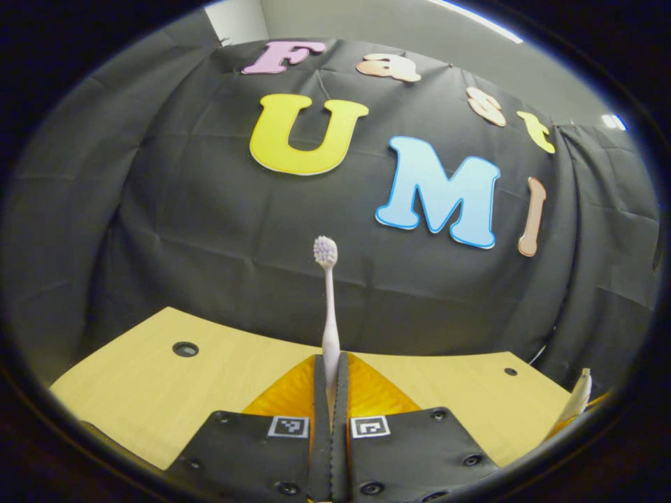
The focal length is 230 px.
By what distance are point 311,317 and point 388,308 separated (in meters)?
0.228

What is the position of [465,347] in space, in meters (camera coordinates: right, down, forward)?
(0.447, 0.365, 0.603)

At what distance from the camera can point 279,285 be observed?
23.65 inches

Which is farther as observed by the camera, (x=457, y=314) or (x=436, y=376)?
(x=457, y=314)

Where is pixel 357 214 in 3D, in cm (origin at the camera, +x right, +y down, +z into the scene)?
(6.1, -11.4, 60.4)

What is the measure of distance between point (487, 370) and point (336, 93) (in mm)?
1110

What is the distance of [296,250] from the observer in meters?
0.596

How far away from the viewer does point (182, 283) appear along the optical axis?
1.866 feet

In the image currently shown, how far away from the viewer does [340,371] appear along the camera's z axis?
10.7 centimetres

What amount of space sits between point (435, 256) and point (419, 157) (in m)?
0.356

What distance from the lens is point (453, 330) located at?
617 mm

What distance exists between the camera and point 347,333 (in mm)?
628

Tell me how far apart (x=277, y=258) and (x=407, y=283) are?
38.5 cm

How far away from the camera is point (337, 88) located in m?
0.561

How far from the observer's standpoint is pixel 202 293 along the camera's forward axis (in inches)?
22.82

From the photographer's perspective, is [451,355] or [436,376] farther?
[451,355]

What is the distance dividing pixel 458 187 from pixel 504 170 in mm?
245

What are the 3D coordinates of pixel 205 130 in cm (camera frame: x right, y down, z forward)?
(-41.4, -45.2, 53.2)

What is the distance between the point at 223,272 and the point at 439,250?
25.25 inches

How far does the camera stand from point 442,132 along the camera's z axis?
0.625 metres
